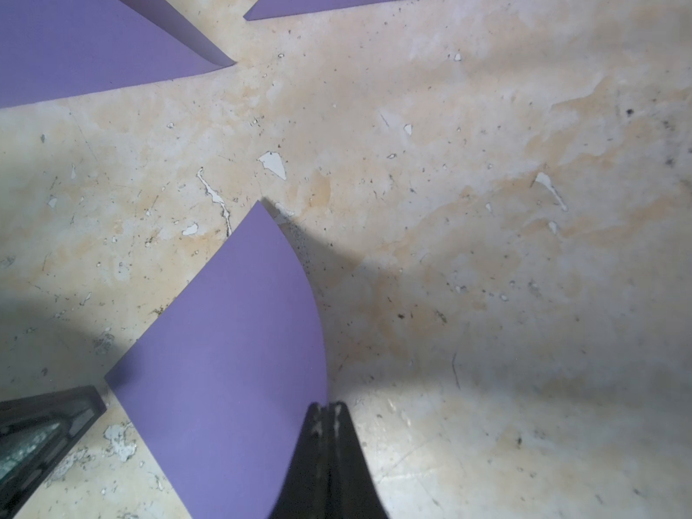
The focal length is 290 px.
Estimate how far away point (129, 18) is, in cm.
15.6
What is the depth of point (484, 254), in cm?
14.7
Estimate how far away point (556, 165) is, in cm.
14.3
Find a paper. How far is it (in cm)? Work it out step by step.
Pixel: (233, 350)
Endpoints: (163, 472), (314, 300)
Size in pixels = sqrt((314 - 163)^2 + (472 - 300)^2) = 229 px
Real size ≈ 13.0 cm
Depth = focal length * real size / size in pixels = 290 * 13.0 / 229 = 16.5 cm
